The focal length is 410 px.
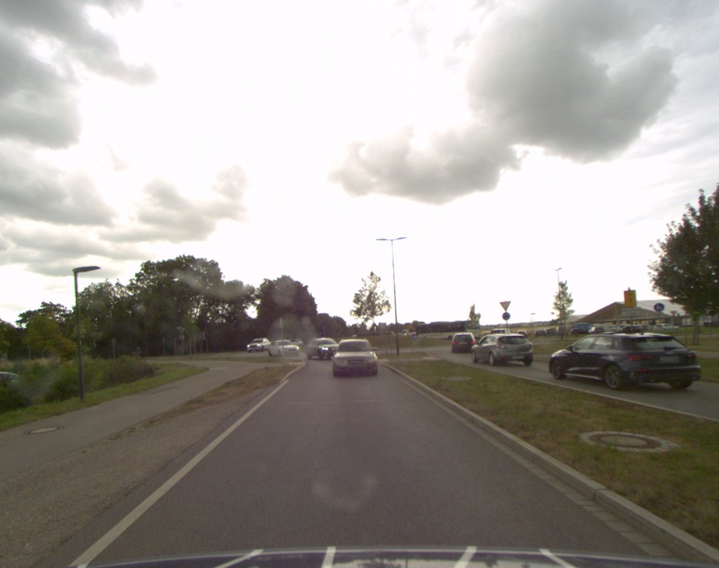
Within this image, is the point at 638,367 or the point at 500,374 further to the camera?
the point at 500,374

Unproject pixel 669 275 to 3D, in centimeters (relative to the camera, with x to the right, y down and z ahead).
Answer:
(1205, -23, 1734)

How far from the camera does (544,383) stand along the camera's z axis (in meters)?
12.7

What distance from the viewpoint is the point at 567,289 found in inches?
1400

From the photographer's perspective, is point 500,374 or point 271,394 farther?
point 500,374

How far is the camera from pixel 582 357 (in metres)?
11.7

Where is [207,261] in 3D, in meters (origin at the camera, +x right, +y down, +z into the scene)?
(-25.78, -3.73, 69.29)

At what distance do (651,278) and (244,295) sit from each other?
6680 centimetres

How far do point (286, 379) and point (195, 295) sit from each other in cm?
6209

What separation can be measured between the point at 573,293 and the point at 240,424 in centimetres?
3403

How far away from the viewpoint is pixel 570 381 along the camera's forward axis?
1317 centimetres

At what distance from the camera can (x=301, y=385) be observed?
1409 centimetres

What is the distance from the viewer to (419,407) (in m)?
9.12

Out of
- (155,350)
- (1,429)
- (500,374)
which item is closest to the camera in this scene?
(1,429)

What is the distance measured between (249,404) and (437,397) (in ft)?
16.1

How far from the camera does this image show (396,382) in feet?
45.4

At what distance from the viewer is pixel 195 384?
16140mm

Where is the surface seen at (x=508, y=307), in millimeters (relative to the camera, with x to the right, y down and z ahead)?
(10267, 1742, 29854)

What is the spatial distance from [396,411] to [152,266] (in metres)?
66.8

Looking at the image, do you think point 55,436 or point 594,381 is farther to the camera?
point 594,381

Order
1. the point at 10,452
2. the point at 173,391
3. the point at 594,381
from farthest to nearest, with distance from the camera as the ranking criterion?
the point at 173,391 > the point at 594,381 > the point at 10,452

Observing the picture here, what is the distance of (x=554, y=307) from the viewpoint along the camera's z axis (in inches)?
1423

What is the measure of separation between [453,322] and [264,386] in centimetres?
4772
